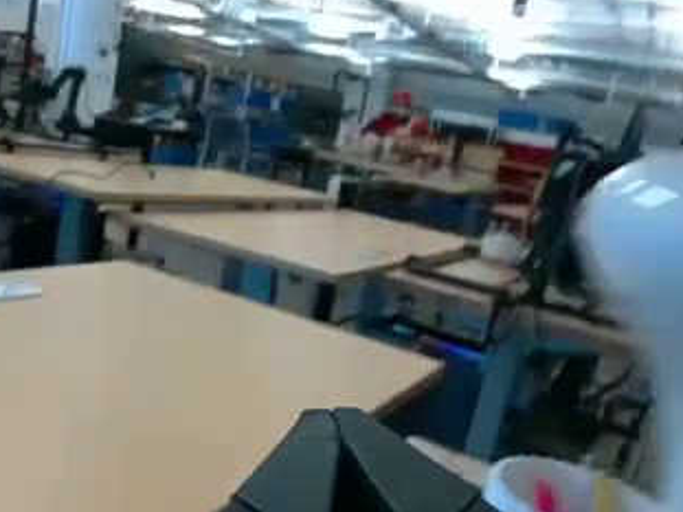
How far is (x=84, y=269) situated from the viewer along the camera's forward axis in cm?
132.6

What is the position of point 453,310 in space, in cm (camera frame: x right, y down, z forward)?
(30.8, 15.7, 202.2)

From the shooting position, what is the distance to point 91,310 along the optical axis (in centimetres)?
108.2

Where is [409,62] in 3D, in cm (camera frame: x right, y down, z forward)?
(46.7, -136.4, 525.7)

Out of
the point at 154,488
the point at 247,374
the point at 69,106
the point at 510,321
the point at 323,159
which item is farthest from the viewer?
the point at 323,159

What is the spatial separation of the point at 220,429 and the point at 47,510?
25.0 cm

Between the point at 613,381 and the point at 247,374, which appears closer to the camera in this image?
the point at 247,374

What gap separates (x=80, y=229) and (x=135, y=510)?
80.60 inches

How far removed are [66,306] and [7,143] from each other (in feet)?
7.220

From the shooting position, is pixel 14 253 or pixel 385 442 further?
pixel 14 253

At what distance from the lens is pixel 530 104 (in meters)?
5.093

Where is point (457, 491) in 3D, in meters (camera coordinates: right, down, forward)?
(0.012, 0.025, 0.076)

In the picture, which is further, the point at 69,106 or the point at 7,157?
the point at 69,106

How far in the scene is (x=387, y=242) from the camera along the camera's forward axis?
266.7cm

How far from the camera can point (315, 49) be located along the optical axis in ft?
17.378

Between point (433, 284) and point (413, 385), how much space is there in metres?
1.013

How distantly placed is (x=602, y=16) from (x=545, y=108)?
25.57 inches

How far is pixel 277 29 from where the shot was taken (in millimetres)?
5257

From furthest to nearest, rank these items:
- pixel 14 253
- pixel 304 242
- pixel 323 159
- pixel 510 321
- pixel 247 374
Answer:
pixel 323 159
pixel 14 253
pixel 304 242
pixel 510 321
pixel 247 374

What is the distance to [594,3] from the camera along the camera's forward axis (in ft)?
16.109

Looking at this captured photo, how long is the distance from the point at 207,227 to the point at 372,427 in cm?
218.5

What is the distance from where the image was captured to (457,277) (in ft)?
7.064

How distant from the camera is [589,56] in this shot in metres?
4.950
